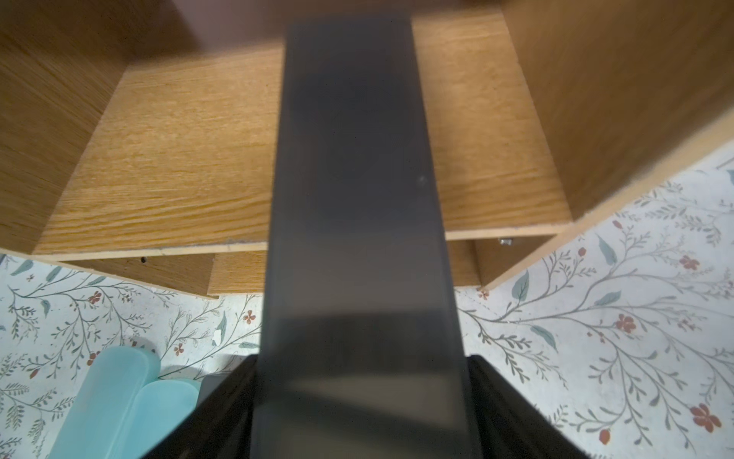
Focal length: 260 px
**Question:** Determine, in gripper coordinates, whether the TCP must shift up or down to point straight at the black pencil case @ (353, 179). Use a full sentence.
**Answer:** In the gripper's frame, pointing straight at the black pencil case @ (353, 179) requires the gripper to move up.

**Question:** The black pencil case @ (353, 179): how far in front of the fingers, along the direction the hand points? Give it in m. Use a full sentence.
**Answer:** Measured along the approach axis, the fingertips are short of the black pencil case @ (353, 179) by 0.046 m.

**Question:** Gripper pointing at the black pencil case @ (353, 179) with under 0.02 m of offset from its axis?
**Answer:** No.

